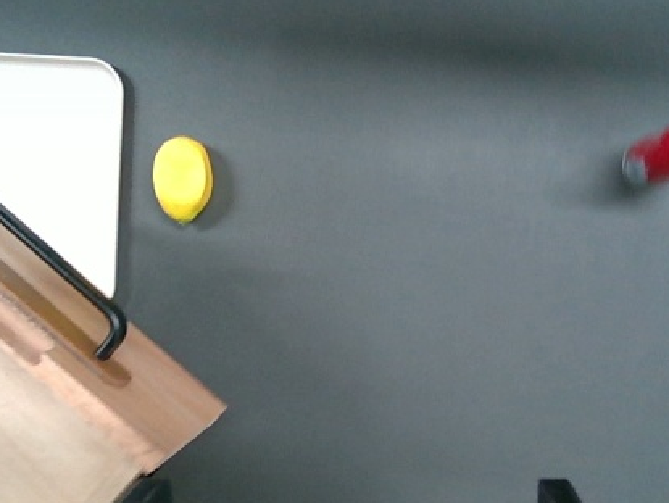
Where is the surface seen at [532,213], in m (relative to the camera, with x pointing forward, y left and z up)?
(0.642, -0.209, 0.040)

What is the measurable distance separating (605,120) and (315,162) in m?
0.307

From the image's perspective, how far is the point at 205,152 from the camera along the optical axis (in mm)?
655

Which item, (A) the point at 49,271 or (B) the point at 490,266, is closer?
(A) the point at 49,271

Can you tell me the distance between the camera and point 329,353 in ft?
2.169

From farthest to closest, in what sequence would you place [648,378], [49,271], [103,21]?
[103,21], [648,378], [49,271]

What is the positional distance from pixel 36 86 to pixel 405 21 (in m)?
0.391

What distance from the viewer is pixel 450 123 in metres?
0.647

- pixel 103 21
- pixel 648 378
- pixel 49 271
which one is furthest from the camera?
pixel 103 21

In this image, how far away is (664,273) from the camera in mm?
631

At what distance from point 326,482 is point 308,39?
47.0 centimetres

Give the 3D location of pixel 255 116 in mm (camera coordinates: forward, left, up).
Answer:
(663, 81, 140)

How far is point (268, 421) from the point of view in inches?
26.29

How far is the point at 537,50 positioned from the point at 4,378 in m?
0.567

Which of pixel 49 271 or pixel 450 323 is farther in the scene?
pixel 450 323

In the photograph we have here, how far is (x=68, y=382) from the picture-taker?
0.332 meters

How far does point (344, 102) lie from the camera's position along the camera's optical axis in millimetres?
656

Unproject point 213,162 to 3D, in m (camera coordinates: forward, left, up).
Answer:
(0.668, 0.125, 0.093)

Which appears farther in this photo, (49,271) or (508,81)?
(508,81)

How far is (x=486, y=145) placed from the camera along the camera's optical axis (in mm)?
645

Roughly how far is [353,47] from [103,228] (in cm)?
32.3

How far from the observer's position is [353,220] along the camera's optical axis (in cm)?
65.7

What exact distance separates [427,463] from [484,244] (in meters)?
0.243
